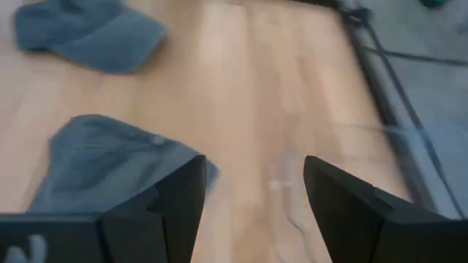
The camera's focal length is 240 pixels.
Operator: On a round trip from its current spot to the grey hat at pixel [95, 31] and back, does the gripper's return leg head left in the camera view?
(A) no
(B) yes
Robot: A
Operator: Is nudging the grey hat at pixel [95, 31] to the right in the camera frame the way to close the gap between it and the gripper?
(A) yes
(B) no
Robot: A
